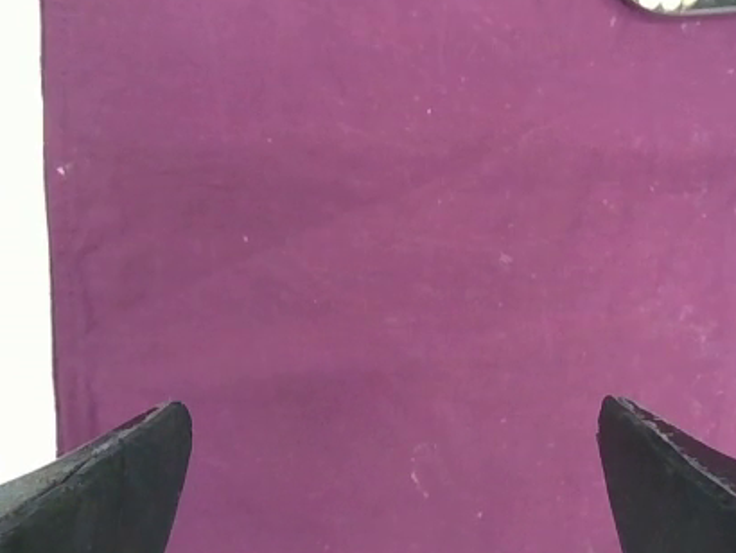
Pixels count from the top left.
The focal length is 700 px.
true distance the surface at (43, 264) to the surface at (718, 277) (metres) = 0.277
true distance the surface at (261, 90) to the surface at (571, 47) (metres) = 0.127
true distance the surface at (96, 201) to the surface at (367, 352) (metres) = 0.110
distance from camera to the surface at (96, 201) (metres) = 0.246
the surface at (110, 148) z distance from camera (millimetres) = 246
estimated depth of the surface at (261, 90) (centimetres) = 25.5
